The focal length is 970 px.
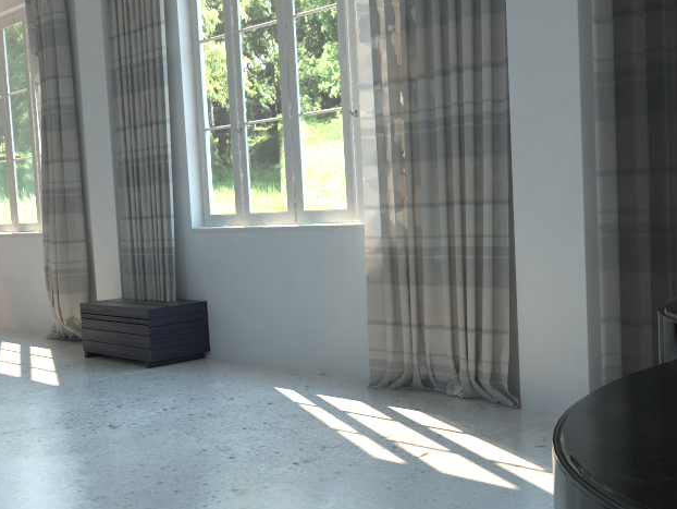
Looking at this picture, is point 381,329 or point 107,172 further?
point 107,172

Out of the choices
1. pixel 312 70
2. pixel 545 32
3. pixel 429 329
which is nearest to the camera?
pixel 545 32

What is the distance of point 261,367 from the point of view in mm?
6277

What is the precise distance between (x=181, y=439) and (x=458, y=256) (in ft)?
5.50

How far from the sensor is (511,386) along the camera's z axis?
4.97m

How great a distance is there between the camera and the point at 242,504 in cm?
346

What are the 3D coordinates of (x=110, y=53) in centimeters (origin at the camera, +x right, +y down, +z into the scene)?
(-171, -150, 717)

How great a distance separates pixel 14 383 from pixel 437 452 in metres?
3.25

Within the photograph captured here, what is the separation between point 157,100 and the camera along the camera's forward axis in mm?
6836

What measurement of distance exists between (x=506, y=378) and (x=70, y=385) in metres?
2.78

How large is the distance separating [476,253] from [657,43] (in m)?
1.34

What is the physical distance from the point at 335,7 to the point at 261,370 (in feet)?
7.52

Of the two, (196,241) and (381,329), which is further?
(196,241)

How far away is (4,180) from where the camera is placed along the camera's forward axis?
356 inches

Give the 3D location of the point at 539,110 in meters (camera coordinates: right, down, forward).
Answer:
(0.92, -0.66, 4.59)

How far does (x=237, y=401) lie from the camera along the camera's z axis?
5.25m

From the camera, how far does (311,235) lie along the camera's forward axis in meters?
5.93

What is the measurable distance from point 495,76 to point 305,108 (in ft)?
5.04

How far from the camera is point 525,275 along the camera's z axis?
15.5 feet

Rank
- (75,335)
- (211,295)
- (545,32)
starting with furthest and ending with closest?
(75,335) > (211,295) > (545,32)

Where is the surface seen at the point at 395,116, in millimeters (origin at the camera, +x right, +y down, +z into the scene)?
(301, -738, 5233)

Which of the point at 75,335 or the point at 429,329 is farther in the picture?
the point at 75,335

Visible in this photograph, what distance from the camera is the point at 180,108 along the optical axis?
678 centimetres
